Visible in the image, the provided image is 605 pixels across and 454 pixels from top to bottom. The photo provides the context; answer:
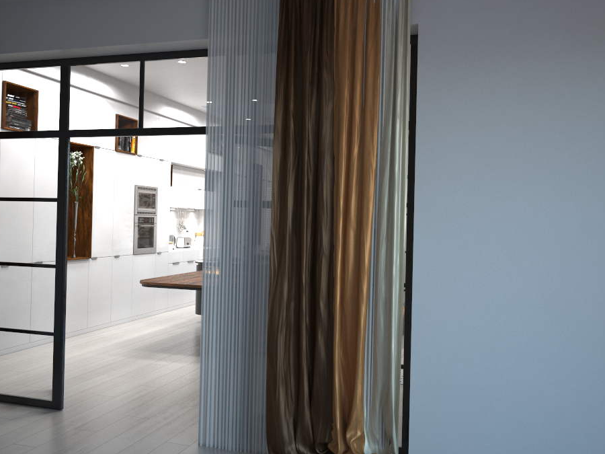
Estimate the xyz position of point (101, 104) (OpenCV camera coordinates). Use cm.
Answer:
(-152, -93, 452)

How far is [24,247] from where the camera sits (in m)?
4.74

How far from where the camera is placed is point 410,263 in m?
3.80

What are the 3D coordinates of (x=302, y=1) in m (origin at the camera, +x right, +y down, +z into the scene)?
(0.00, -1.40, 3.69)

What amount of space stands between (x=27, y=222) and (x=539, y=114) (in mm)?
3819

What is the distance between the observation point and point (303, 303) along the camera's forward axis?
3.61m

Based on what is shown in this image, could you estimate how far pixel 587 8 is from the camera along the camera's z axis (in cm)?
328

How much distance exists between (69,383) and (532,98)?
4.48 m

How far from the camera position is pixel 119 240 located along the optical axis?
27.2ft

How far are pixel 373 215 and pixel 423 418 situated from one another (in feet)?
4.10

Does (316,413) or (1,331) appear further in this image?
(1,331)

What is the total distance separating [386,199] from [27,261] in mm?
2943

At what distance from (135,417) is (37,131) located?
2.33m

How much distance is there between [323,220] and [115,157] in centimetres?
533

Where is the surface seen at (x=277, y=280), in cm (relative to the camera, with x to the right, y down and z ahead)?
(-15, 32, 364)

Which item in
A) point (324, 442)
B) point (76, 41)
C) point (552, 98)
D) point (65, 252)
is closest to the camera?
point (552, 98)

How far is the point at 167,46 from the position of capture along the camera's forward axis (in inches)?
166

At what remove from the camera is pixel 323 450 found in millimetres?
3615

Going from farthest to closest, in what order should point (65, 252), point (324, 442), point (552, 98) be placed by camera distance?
point (65, 252), point (324, 442), point (552, 98)

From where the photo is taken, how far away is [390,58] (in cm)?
357

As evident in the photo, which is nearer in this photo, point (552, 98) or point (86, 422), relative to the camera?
point (552, 98)

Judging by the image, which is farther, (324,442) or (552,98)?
(324,442)

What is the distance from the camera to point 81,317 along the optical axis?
7.57 metres
